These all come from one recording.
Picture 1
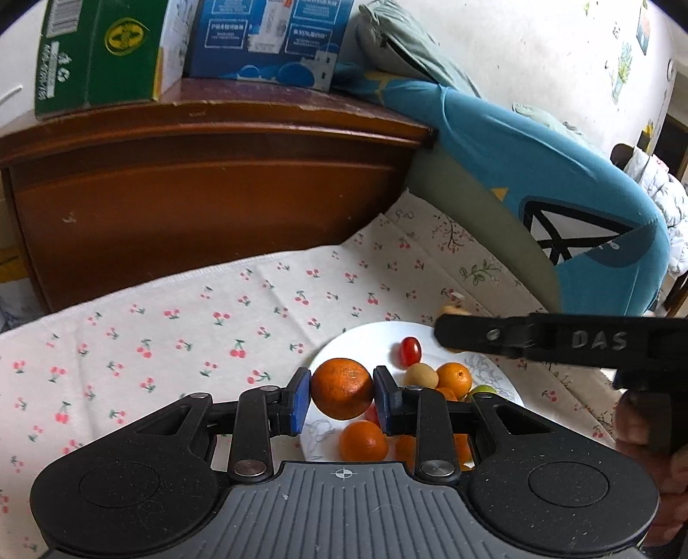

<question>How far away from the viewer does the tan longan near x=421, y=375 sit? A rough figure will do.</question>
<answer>The depth of the tan longan near x=421, y=375 is 10 in.</answer>
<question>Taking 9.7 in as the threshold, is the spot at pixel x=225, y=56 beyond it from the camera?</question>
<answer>yep</answer>
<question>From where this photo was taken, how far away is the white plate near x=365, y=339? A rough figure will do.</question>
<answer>From the look of it, the white plate near x=365, y=339 is 11 in from the camera.</answer>
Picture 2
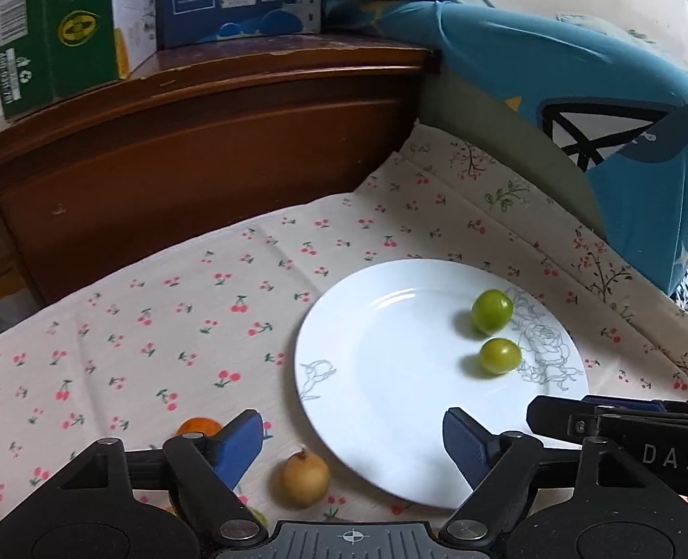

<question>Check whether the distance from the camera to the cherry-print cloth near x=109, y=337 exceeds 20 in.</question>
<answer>nope</answer>
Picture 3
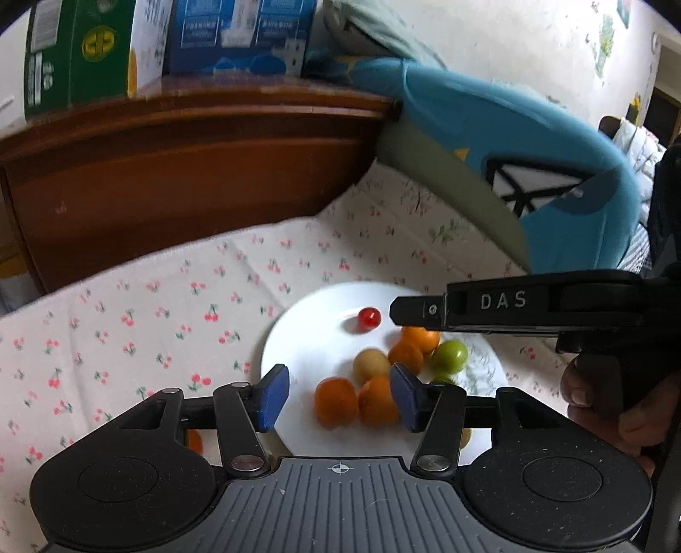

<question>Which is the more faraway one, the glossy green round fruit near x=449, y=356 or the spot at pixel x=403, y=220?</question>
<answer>Of the glossy green round fruit near x=449, y=356 and the spot at pixel x=403, y=220, the one farther from the camera is the spot at pixel x=403, y=220.</answer>
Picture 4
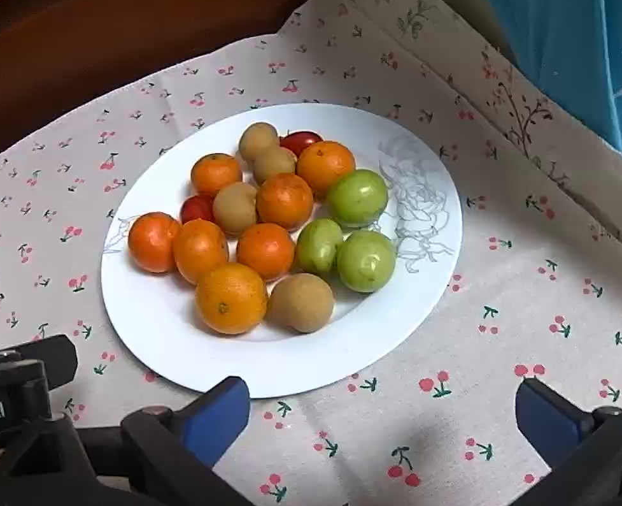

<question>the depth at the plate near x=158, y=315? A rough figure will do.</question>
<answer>The picture puts the plate near x=158, y=315 at a depth of 9 in.</answer>
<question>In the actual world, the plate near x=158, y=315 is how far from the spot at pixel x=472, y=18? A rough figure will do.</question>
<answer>The actual distance between the plate near x=158, y=315 and the spot at pixel x=472, y=18 is close to 9 in.</answer>
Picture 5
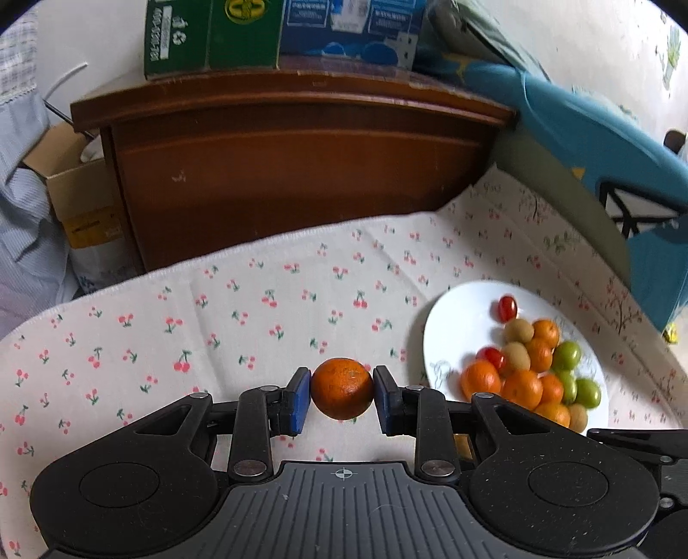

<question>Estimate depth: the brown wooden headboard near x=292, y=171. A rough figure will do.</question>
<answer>Relative to the camera, the brown wooden headboard near x=292, y=171 sits at a depth of 12 in.</answer>
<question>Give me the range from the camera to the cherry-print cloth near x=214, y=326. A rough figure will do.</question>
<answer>Seen from the camera, the cherry-print cloth near x=214, y=326 lies at a depth of 9 in.</answer>
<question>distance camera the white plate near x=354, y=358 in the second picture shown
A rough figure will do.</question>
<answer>The white plate near x=354, y=358 in the second picture shown appears at a camera distance of 10 in.</answer>
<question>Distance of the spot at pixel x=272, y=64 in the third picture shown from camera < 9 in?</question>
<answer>nope</answer>
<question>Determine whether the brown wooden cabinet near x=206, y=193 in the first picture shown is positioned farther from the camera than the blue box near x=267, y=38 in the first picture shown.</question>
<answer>nope</answer>
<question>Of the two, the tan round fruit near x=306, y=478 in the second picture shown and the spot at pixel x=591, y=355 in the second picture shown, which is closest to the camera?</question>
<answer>Between the tan round fruit near x=306, y=478 in the second picture shown and the spot at pixel x=591, y=355 in the second picture shown, the one more in the foreground is the tan round fruit near x=306, y=478 in the second picture shown.</answer>
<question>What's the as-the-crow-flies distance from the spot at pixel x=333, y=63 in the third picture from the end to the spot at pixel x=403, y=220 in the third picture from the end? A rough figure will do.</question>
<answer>Straight-line distance, the spot at pixel x=333, y=63 in the third picture from the end to the spot at pixel x=403, y=220 in the third picture from the end: 13 in.</answer>
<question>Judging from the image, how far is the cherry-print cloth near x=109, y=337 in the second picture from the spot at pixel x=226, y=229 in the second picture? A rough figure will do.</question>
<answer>Straight-line distance, the cherry-print cloth near x=109, y=337 in the second picture to the spot at pixel x=226, y=229 in the second picture: 6 in.</answer>
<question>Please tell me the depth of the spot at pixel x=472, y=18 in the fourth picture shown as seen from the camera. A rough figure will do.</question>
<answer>The camera is separated from the spot at pixel x=472, y=18 in the fourth picture shown by 9 in.</answer>
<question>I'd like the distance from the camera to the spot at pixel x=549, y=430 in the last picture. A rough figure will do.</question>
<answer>From where the picture was taken, the spot at pixel x=549, y=430 in the last picture is about 3 in away.</answer>
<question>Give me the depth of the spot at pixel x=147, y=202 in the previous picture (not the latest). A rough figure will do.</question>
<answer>The picture puts the spot at pixel x=147, y=202 in the previous picture (not the latest) at a depth of 11 in.</answer>
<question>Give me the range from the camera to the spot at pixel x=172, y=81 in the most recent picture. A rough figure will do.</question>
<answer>The spot at pixel x=172, y=81 in the most recent picture appears at a camera distance of 7 in.</answer>
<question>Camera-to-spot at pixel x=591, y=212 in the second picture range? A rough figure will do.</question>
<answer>The camera's distance to the spot at pixel x=591, y=212 in the second picture comes out to 10 in.</answer>
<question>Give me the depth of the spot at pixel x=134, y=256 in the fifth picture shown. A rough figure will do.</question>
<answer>The spot at pixel x=134, y=256 in the fifth picture shown lies at roughly 12 in from the camera.</answer>
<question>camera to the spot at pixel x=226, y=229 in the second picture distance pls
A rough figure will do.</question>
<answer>The distance between the lens and the spot at pixel x=226, y=229 in the second picture is 14 in.</answer>
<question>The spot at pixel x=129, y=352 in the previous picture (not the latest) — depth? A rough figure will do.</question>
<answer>The range from the camera to the spot at pixel x=129, y=352 in the previous picture (not the latest) is 9 in.</answer>
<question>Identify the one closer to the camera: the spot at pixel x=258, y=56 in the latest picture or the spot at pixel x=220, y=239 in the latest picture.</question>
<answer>Checking the spot at pixel x=258, y=56 in the latest picture against the spot at pixel x=220, y=239 in the latest picture, the one with less depth is the spot at pixel x=258, y=56 in the latest picture.</answer>
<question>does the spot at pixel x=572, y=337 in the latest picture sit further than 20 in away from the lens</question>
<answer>nope</answer>
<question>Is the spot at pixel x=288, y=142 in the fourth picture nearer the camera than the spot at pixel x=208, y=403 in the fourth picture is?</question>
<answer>nope</answer>
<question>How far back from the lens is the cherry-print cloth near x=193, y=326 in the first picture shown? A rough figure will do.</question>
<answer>The range from the camera to the cherry-print cloth near x=193, y=326 in the first picture shown is 10 in.</answer>
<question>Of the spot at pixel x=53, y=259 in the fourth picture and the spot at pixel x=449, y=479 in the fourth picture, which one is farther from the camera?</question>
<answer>Of the two, the spot at pixel x=449, y=479 in the fourth picture and the spot at pixel x=53, y=259 in the fourth picture, the farther is the spot at pixel x=53, y=259 in the fourth picture.</answer>
